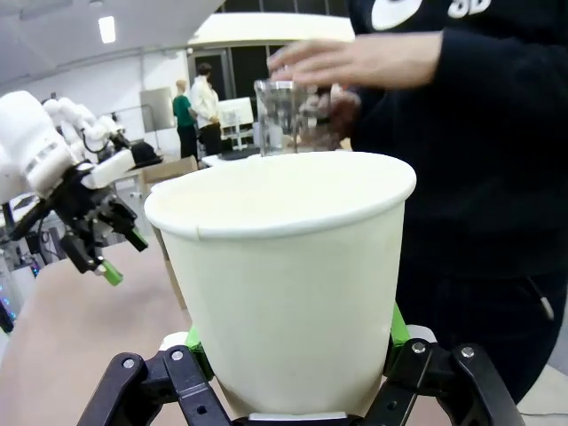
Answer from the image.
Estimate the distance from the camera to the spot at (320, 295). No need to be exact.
~7 cm.
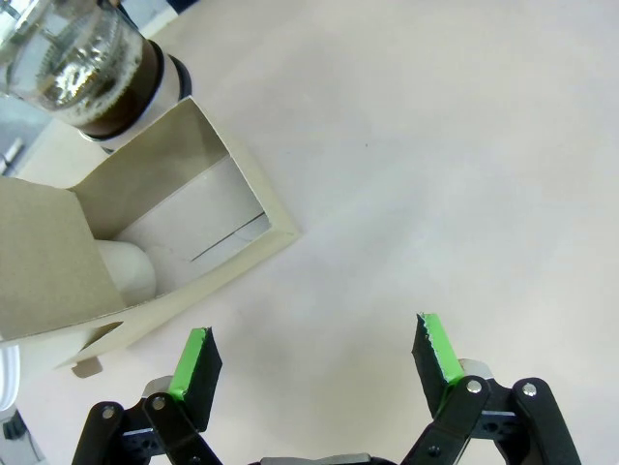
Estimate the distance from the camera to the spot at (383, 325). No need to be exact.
~23 cm.
